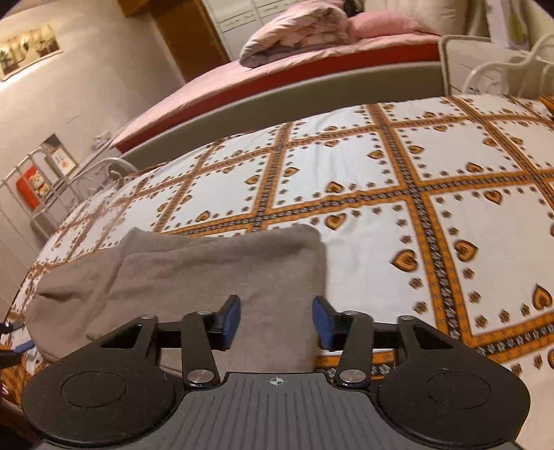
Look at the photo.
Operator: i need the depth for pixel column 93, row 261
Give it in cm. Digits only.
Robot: 39.7
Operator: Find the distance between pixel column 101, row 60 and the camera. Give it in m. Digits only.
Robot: 2.118
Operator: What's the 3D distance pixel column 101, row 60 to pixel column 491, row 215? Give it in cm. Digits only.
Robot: 389.1
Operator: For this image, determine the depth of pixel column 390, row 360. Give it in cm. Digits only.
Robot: 15.7
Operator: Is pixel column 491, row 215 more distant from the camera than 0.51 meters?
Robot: no
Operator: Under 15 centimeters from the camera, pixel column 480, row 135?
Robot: no
